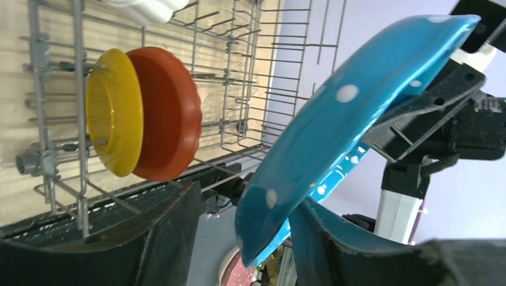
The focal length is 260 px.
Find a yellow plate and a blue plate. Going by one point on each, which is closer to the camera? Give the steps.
Yellow plate: pixel (114, 115), depth ≈ 26.7 cm
Blue plate: pixel (385, 74), depth ≈ 10.0 cm
Comparison: 10.0 < 26.7
Answer: blue plate
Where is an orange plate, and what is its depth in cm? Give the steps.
Pixel: (171, 99)
Opposite edges: (162, 49), (169, 180)
Size in pixels = √((169 − 162)² + (180 − 49)²) = 131 px
Physical size ≈ 15.8 cm
Distance = focal length × physical size ÷ size in pixels = 260 × 15.8 ÷ 131 = 31.4 cm
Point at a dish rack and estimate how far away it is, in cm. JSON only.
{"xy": [231, 39], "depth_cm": 57.4}
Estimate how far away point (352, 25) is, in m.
0.751
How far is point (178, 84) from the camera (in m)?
0.285
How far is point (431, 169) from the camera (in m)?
0.322
